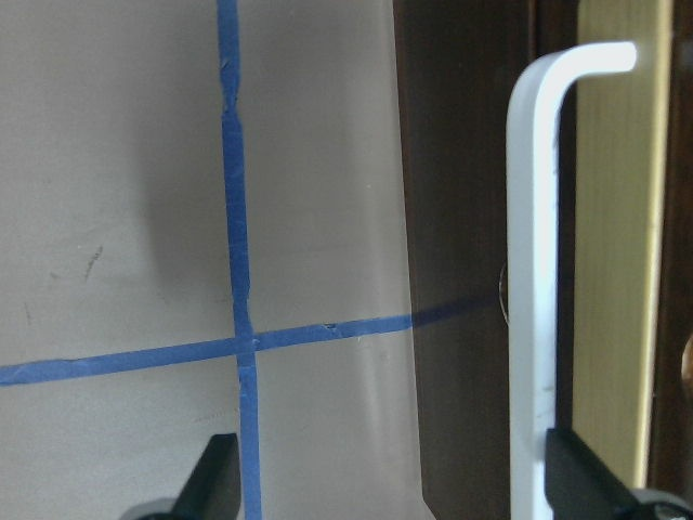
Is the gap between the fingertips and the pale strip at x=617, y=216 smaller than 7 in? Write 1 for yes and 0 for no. 1
